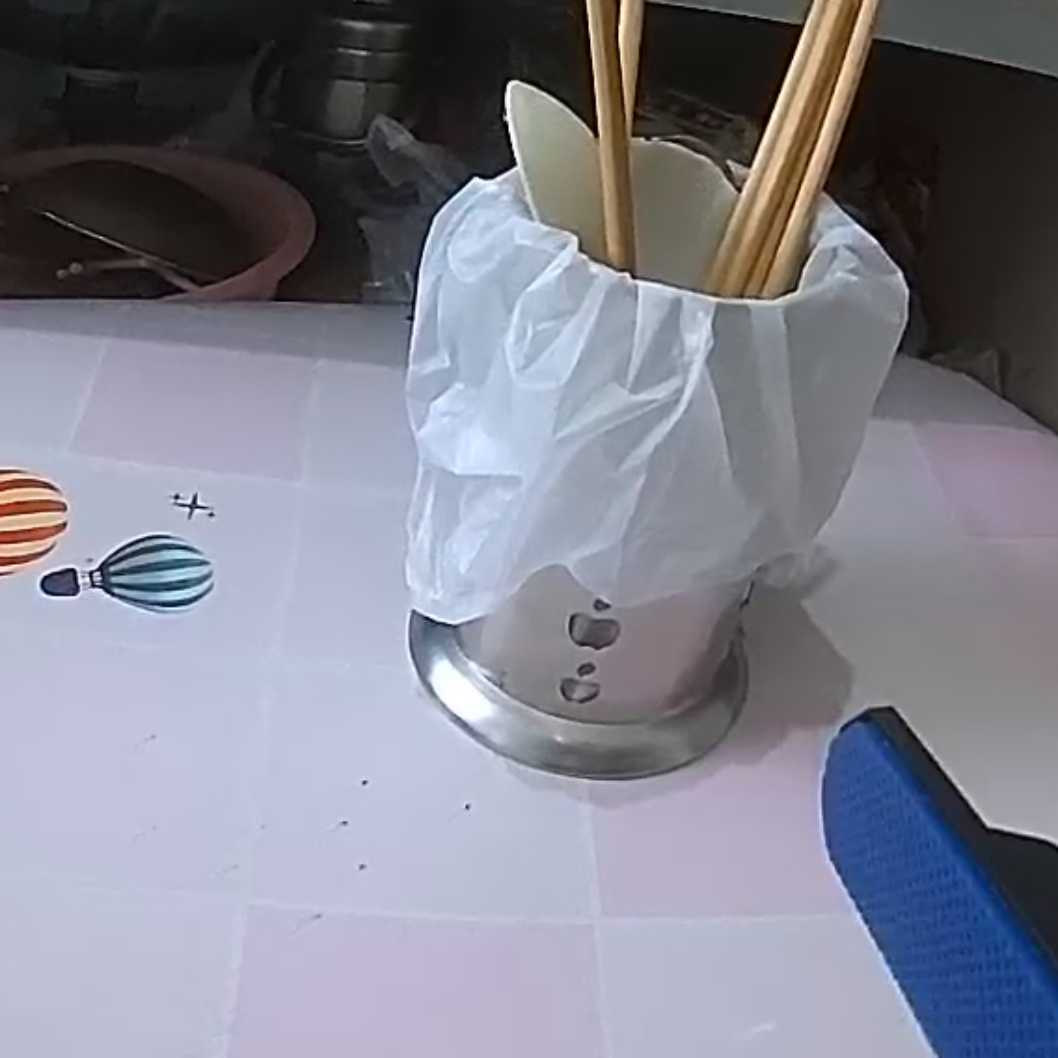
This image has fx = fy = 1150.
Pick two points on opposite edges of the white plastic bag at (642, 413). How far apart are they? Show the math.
Physical span ≈ 13.1 cm
Edge pixels: (406, 390), (860, 436)
Apparent span = √((860 − 406)² + (436 − 390)²) = 456 px
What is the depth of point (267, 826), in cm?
32.3
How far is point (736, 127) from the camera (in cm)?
64.6
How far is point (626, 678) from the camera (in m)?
0.34
